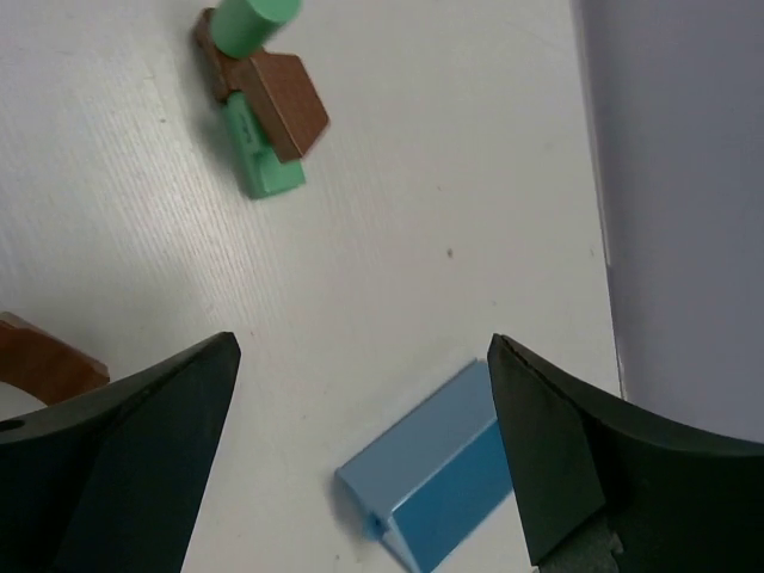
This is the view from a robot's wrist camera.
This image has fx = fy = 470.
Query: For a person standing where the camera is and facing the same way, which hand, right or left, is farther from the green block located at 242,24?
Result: Right.
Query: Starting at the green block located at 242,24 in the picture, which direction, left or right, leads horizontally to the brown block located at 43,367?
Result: Left.
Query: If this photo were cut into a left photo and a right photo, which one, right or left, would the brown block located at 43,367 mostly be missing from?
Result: Right.
